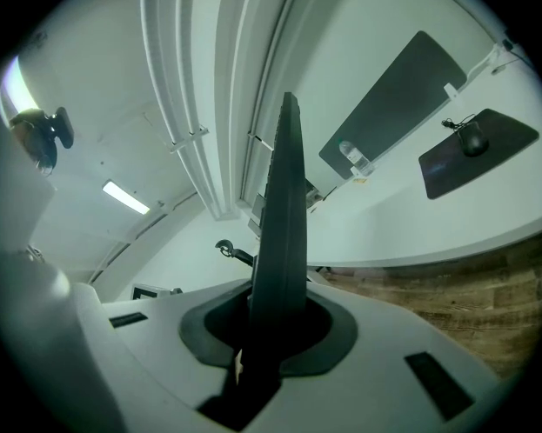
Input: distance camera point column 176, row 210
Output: 2730 millimeters
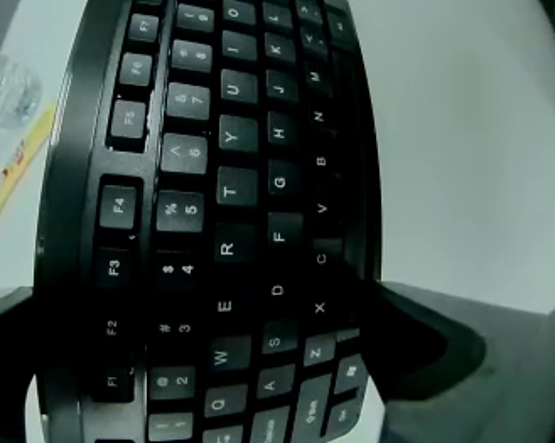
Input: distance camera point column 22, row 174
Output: 150 millimeters
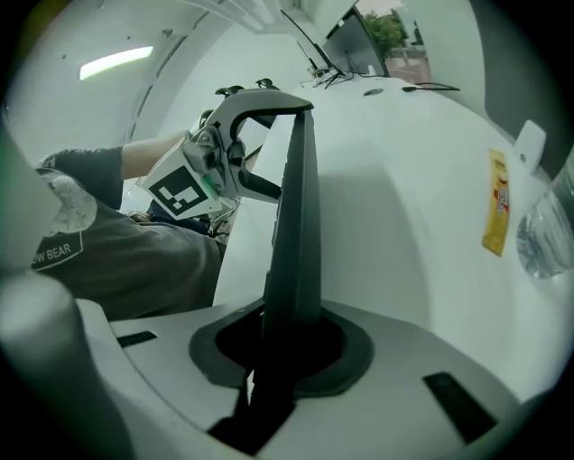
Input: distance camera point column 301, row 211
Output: 87 millimeters
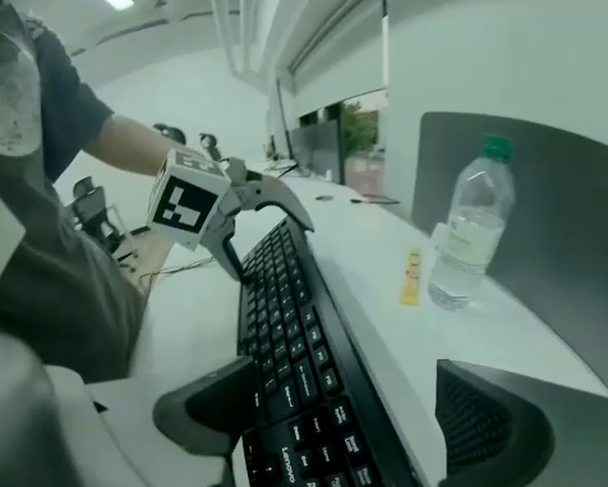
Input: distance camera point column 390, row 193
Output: 847 millimeters
